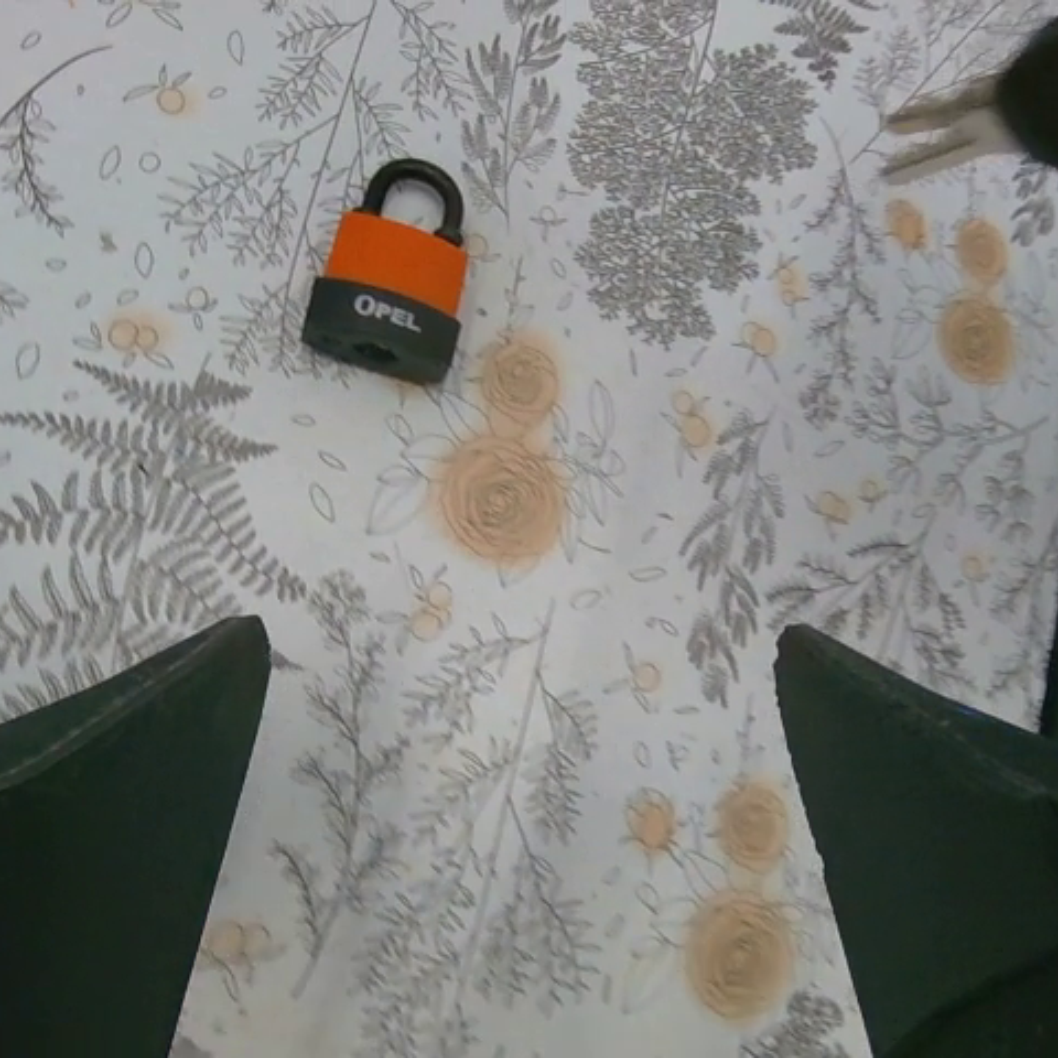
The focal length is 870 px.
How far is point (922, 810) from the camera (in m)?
0.10
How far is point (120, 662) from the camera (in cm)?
24.2
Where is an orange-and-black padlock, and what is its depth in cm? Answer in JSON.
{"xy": [384, 296], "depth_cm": 25.5}
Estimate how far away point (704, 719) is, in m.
0.29
